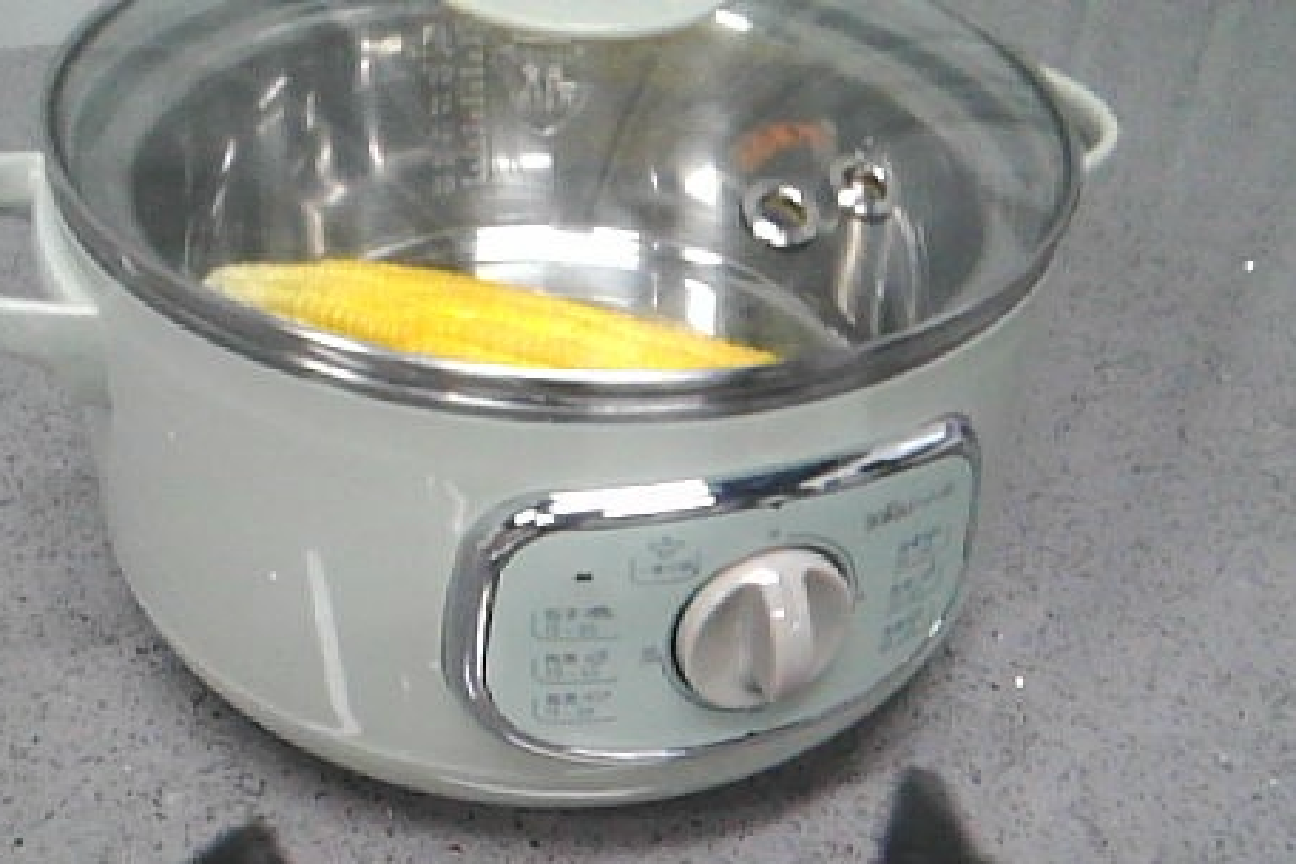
Input: Rebuilding this photo as paper cutout layers, should the knob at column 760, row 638 be placed behind the lid?
Output: no
Input: Which has less clearance from the photo's bottom edge, the yellow corn or the knob?
Output: the knob
Input: Scanning upward from the bottom edge of the image, which of the knob or the yellow corn do you hit first?
Output: the knob
Input: Spin the picture half a turn in its own plane. Which side of the yellow corn is the lid on then, right or left?
Output: left
Input: If you extend the line from the yellow corn through the knob beyond the knob, does it keep heading left or right horizontally?
Output: right
Input: With two side-by-side cameras at this spot, which would have the smaller pixel offset between views: the lid or the knob?
Output: the lid
